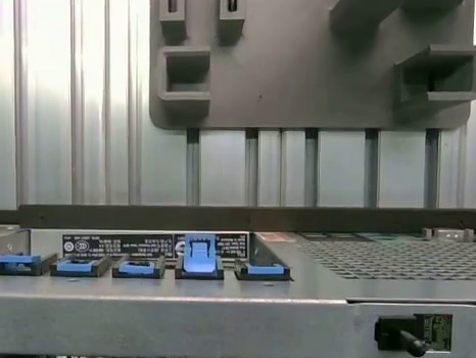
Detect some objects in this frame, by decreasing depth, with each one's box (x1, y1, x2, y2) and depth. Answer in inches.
1. blue plastic object: [183, 234, 217, 273], 5.6 in
2. blue plastic object: [56, 259, 94, 273], 5.1 in
3. blue latch clip: [51, 256, 111, 277], 5.1 in
4. blue latch clip: [235, 260, 291, 281], 5.1 in
5. blue latch clip: [112, 256, 165, 279], 5.1 in
6. blue plastic object: [118, 261, 155, 275], 5.1 in
7. blue plastic object: [245, 263, 285, 275], 5.0 in
8. black toggle switch: [375, 316, 428, 357], 4.1 in

